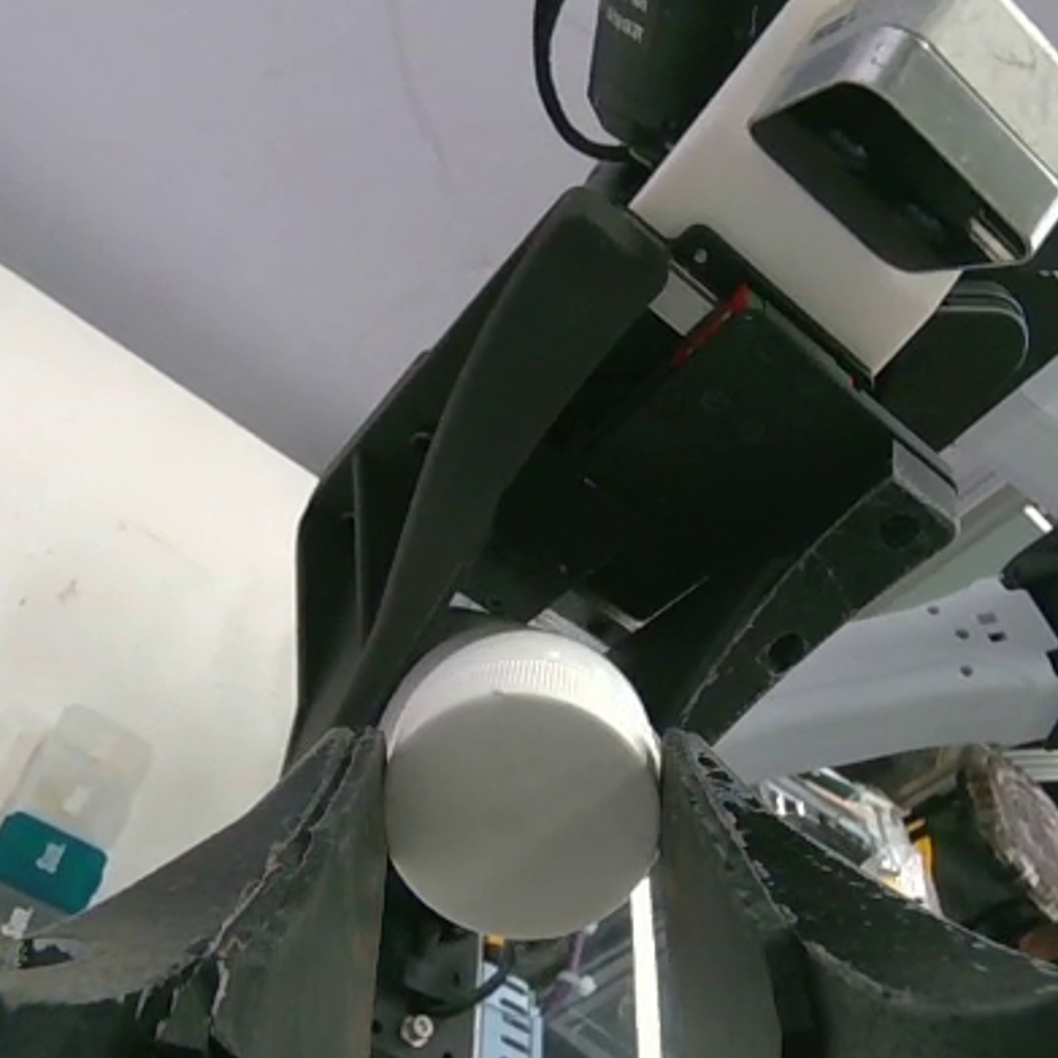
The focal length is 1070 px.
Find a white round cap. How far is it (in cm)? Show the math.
Location: (520, 745)
Opposite edges: (523, 631), (523, 937)
Span in pixels = 937 - 631 = 306 px
Actual span ~ 4.3 cm
Depth = focal length * actual span / span in pixels = 1070 * 4.3 / 306 = 15.0 cm
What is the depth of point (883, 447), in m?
0.21
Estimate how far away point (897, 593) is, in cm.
75.5
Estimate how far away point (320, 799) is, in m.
0.11
